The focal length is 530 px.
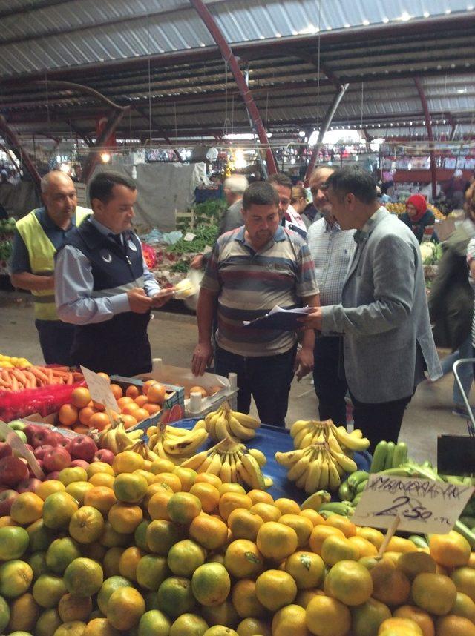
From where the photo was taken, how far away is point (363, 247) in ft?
7.71

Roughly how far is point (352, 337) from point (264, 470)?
83 cm

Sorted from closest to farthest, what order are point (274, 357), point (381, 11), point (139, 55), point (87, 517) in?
point (87, 517), point (274, 357), point (381, 11), point (139, 55)

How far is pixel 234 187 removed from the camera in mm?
4617

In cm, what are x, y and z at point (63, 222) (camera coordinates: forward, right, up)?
(329, -107, 59)

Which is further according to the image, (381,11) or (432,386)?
(381,11)

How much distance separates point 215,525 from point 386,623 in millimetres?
383

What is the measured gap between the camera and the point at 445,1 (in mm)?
6648

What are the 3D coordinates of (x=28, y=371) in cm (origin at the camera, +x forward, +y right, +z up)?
(256, -100, -26)

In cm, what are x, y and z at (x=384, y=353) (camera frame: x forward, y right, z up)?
(236, 65, -16)

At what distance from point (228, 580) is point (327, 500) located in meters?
0.55

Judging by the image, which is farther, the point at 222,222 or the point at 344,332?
the point at 222,222

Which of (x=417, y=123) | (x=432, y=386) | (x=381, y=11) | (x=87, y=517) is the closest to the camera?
(x=87, y=517)

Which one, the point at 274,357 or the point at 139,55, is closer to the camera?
the point at 274,357

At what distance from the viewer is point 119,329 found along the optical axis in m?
2.64

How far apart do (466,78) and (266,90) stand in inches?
150

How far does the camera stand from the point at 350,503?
1.58 meters

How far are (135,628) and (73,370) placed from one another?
167cm

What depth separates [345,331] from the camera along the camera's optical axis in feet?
7.65

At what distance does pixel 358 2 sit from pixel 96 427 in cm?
704

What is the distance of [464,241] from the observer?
11.0ft

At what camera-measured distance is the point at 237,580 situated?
1124 millimetres

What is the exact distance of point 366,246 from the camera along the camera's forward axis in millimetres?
2309
